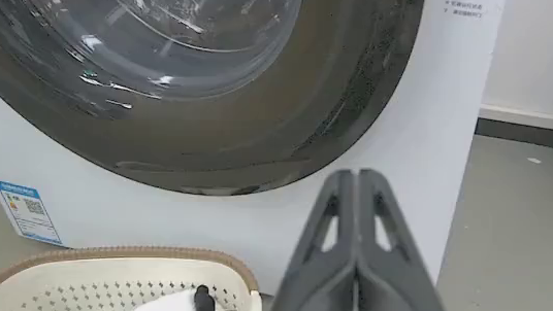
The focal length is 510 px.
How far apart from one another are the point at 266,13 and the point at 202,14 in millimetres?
70

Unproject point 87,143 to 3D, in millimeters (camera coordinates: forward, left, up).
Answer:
(562, 197, 13)

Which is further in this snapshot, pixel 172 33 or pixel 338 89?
pixel 172 33

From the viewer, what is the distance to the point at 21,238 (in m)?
0.85

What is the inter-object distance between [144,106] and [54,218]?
0.995 feet

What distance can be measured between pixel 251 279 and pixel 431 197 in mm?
212

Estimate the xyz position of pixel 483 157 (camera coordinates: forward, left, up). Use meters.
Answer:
(0.950, -0.404, -0.002)

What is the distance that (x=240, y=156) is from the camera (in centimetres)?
49.7

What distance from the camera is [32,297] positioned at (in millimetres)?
610

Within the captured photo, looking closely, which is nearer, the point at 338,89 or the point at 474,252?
the point at 338,89

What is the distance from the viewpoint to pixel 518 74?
0.90 m

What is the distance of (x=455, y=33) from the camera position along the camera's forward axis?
387 millimetres

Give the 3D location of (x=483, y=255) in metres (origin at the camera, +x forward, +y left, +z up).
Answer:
(0.758, -0.322, -0.157)

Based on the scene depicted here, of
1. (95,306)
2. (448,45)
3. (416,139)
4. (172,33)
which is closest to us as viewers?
(448,45)

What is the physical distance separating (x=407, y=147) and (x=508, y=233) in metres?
0.44

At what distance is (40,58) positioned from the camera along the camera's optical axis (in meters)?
0.54

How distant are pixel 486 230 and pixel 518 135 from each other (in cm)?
27.6

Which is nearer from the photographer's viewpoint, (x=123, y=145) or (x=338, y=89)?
(x=338, y=89)

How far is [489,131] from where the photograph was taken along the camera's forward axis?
989 millimetres

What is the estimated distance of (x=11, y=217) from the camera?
2.545ft

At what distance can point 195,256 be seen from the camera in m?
0.59

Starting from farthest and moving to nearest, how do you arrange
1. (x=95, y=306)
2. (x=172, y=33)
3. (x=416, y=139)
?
1. (x=95, y=306)
2. (x=172, y=33)
3. (x=416, y=139)

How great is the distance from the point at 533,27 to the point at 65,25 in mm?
738
